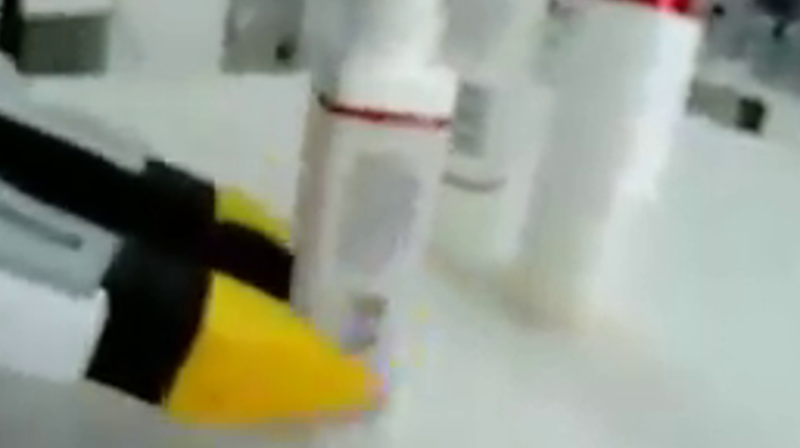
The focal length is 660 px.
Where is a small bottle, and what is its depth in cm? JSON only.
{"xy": [375, 141], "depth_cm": 14.3}
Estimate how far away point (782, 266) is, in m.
0.350
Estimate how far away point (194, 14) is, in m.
1.837
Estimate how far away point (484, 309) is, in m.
0.244
